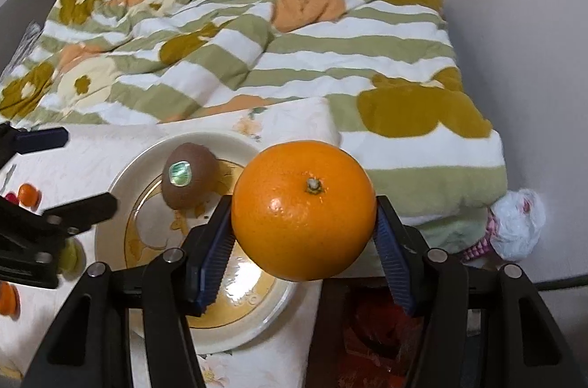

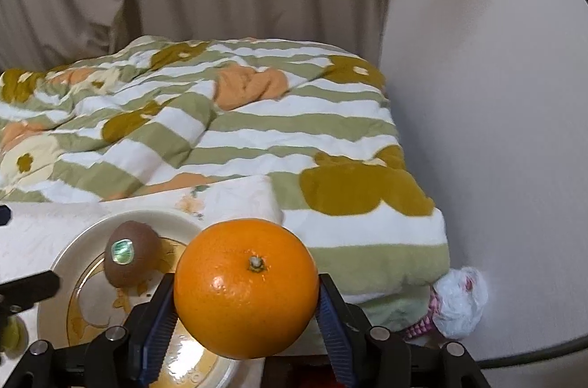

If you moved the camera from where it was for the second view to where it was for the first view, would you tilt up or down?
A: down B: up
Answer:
A
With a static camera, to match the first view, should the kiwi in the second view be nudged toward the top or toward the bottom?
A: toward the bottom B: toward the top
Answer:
B
